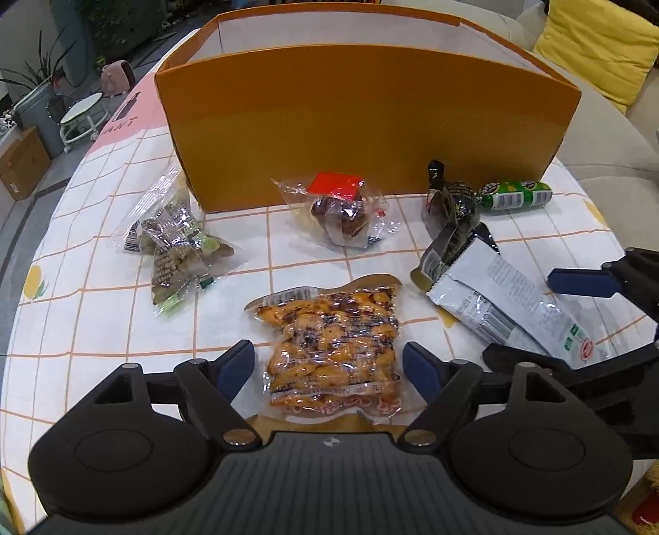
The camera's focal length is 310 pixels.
nearest to cam (the spot at (275, 502)|the spot at (355, 207)) ... The spot at (275, 502).
the spot at (484, 421) z-depth ... 6.1cm.
the spot at (453, 191) depth (from camera) ... 17.7cm.
sensor-to-spot at (564, 286) distance ... 16.7cm.
the spot at (87, 307) range from camera ... 16.9cm.
depth to the spot at (547, 155) ... 19.9cm.
